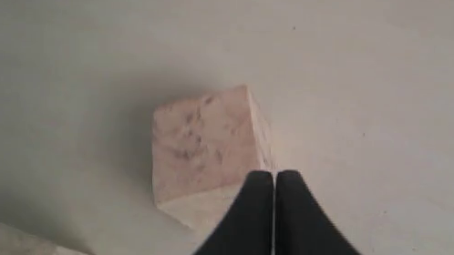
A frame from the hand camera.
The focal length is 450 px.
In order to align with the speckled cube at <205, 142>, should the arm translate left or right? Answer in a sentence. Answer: Relative to the gripper, the speckled cube at <205, 142> is on the left.
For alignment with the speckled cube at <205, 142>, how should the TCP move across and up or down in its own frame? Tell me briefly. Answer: Shift 4.4 centimeters left and 7.8 centimeters down.
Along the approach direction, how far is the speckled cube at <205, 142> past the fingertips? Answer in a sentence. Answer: The approach-axis offset between the TCP and the speckled cube at <205, 142> is 17.5 centimeters.
